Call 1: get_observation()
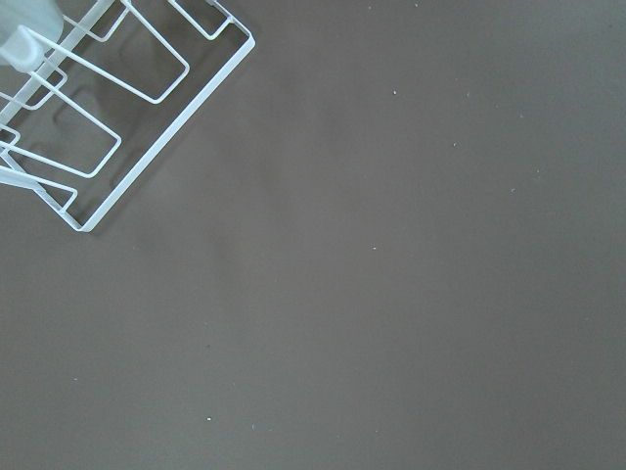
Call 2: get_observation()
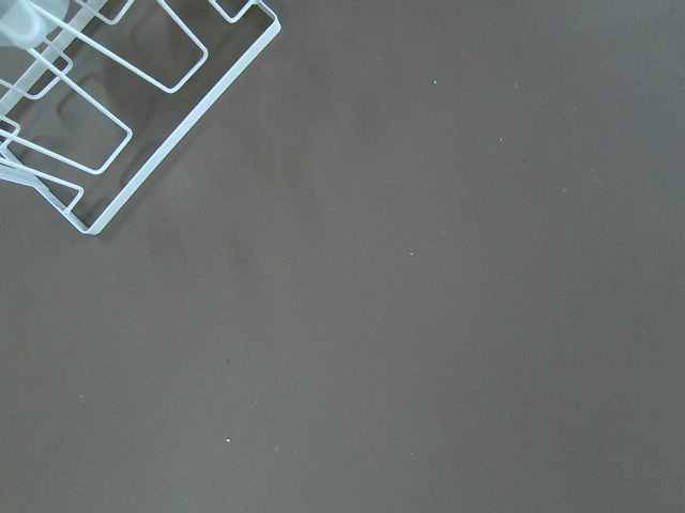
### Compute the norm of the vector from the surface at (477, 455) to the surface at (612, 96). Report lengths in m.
roughly 0.286 metres

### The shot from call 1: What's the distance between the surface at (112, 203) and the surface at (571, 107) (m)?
roughly 0.398 metres

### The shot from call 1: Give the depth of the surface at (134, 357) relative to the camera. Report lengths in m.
roughly 0.399 metres

